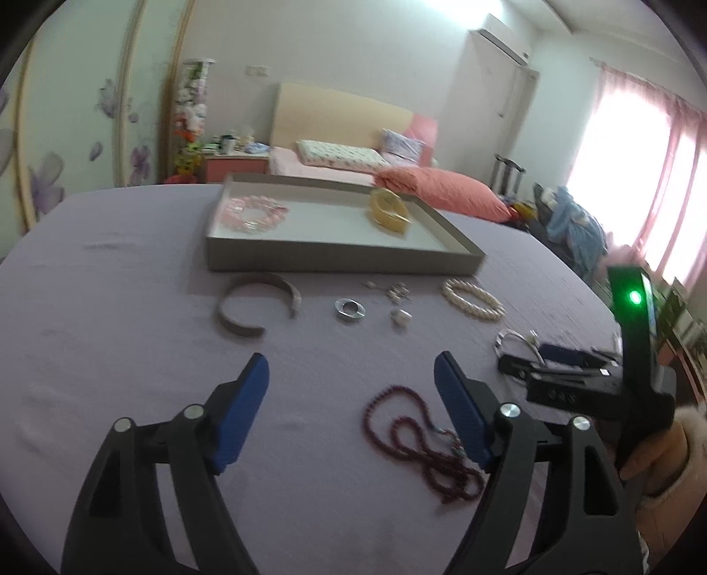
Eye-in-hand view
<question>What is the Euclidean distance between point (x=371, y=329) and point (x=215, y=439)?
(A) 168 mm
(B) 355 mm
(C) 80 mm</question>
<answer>(A)</answer>
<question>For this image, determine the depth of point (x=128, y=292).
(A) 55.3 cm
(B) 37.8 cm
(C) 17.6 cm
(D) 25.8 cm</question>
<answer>(C)</answer>
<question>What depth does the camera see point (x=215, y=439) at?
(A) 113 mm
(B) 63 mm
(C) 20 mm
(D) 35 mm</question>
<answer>(B)</answer>
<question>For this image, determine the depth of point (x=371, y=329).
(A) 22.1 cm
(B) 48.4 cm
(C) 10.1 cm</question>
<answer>(A)</answer>
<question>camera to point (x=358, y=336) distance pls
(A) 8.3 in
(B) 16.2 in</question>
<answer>(A)</answer>
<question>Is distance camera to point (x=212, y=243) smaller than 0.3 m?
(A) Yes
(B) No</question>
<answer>(A)</answer>
